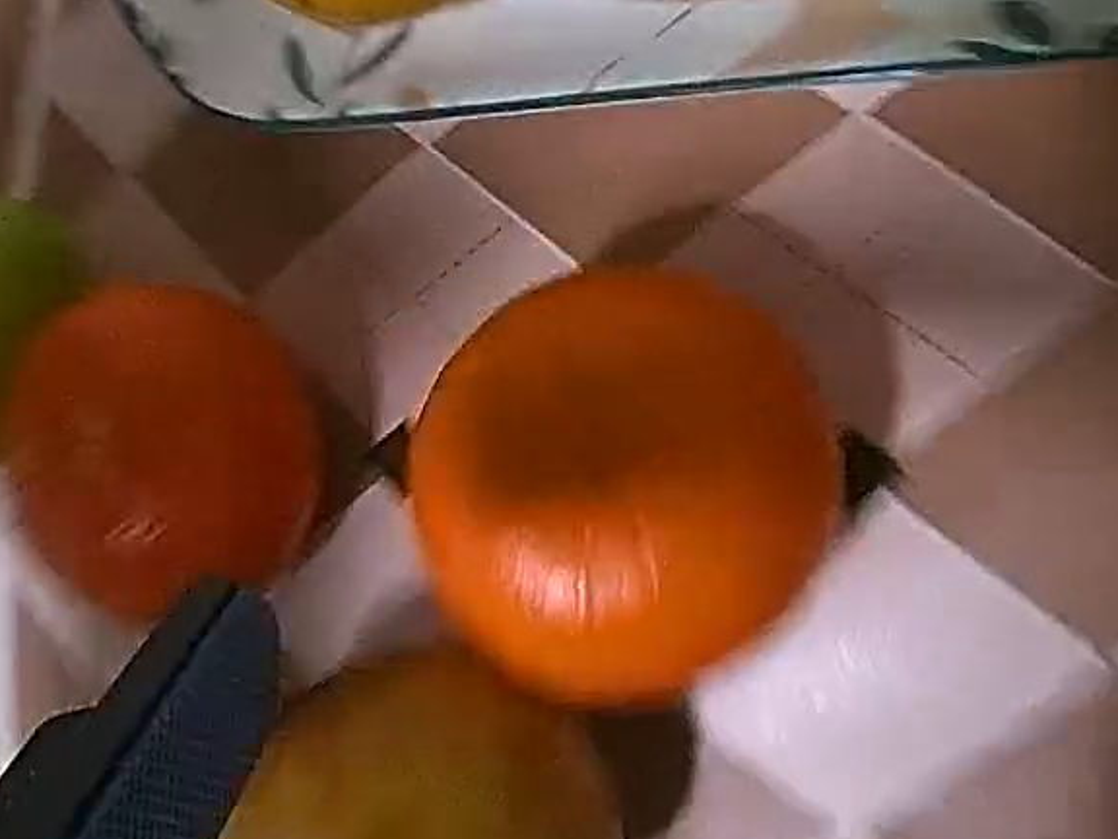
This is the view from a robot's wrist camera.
Input: To grasp the orange at (624, 470), what opening width is needed?
Output: About 6.1 centimetres across.
